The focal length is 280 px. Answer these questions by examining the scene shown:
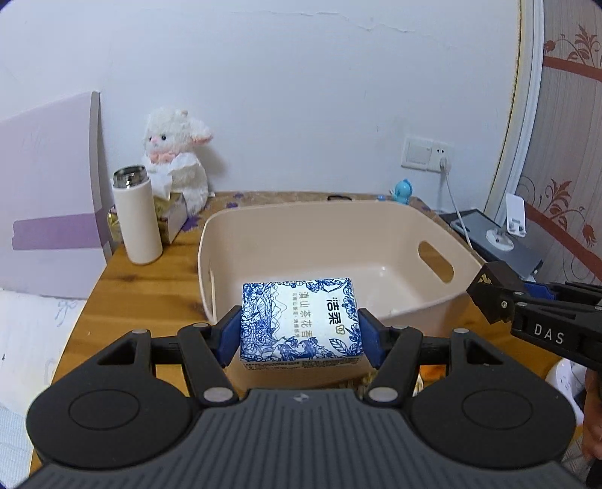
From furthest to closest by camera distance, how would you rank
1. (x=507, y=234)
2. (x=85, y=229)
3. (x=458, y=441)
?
(x=507, y=234), (x=85, y=229), (x=458, y=441)

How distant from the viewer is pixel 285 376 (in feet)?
0.724

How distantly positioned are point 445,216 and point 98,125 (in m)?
0.991

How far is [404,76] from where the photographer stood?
0.578 metres

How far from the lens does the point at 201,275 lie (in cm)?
22.9

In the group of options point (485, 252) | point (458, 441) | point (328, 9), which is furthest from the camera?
point (485, 252)

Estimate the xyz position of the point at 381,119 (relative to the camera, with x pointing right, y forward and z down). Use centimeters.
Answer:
(20.2, 63.9, -31.5)

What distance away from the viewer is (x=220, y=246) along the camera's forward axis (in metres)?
0.345

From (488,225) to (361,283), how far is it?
1.971 feet

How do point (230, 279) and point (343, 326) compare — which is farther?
point (230, 279)

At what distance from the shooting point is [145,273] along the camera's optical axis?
0.397 meters

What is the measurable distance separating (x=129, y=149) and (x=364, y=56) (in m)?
0.611

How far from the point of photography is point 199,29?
0.448m

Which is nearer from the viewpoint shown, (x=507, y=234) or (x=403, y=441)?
(x=403, y=441)

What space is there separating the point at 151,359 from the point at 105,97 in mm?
704

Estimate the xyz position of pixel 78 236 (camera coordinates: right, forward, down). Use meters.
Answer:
(-0.560, 0.539, -0.021)

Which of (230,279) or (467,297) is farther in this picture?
(230,279)

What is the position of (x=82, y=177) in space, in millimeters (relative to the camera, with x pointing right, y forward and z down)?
(-512, 493, -157)

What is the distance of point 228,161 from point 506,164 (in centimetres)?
88.2

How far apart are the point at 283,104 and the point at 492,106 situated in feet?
2.113

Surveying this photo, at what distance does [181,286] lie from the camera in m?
0.385

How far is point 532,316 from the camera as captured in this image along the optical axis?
0.363 feet

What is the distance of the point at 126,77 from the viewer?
0.469 m
